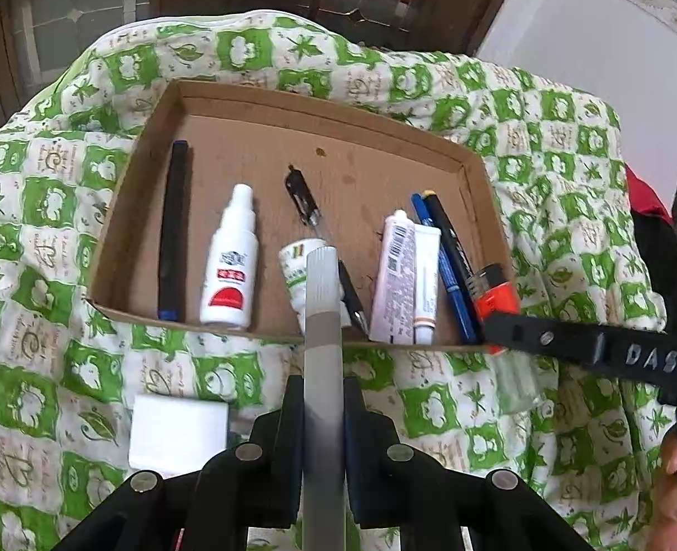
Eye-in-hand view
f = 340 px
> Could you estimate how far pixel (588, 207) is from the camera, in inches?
11.6 in.
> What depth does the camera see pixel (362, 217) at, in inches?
10.8 in.
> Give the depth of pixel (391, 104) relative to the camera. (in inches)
11.0 in.
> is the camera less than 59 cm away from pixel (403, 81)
Yep.
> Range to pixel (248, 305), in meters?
0.190 m.
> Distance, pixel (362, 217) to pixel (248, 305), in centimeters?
12.7 cm.
